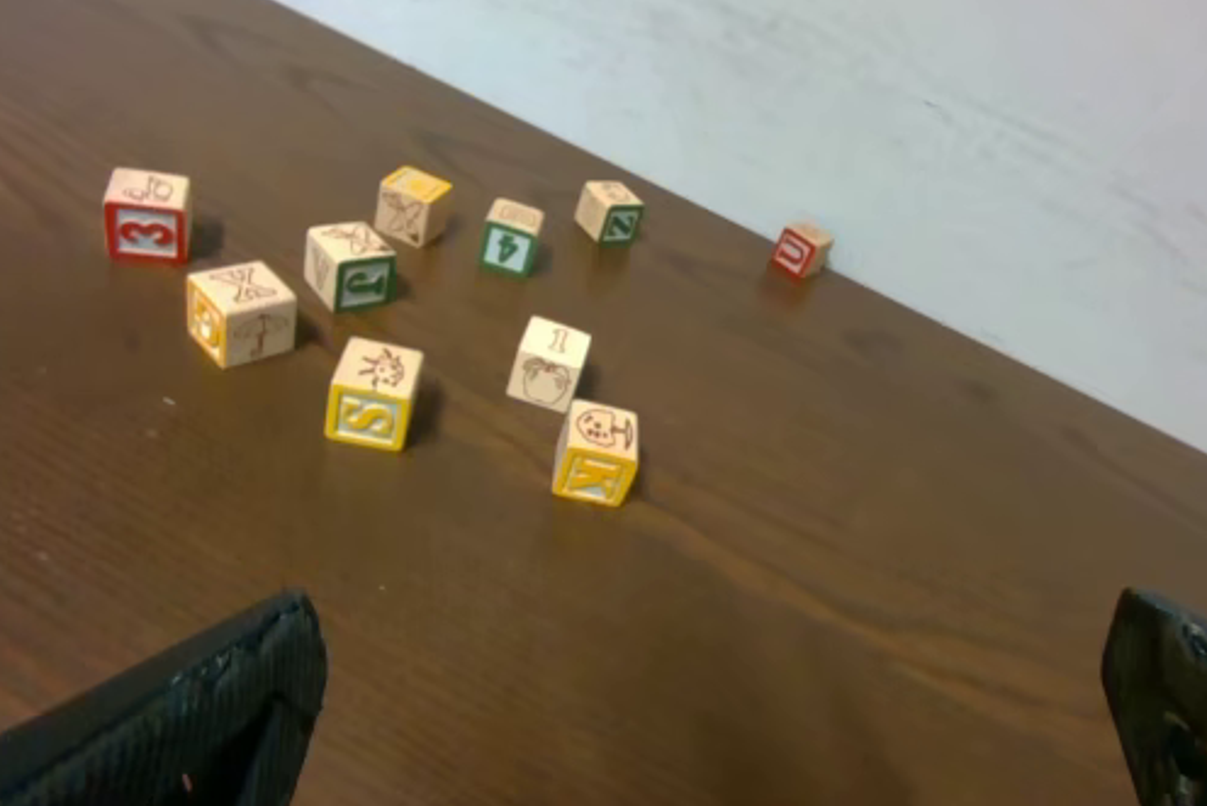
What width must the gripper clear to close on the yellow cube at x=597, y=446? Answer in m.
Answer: Roughly 0.033 m.
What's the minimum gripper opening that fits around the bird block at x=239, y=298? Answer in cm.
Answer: Roughly 4.3 cm.
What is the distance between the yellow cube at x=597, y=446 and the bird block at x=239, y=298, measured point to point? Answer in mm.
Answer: Roughly 155 mm.
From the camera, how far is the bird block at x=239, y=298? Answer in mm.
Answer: Roughly 315 mm.
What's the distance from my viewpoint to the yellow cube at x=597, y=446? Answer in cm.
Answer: Roughly 32.3 cm.
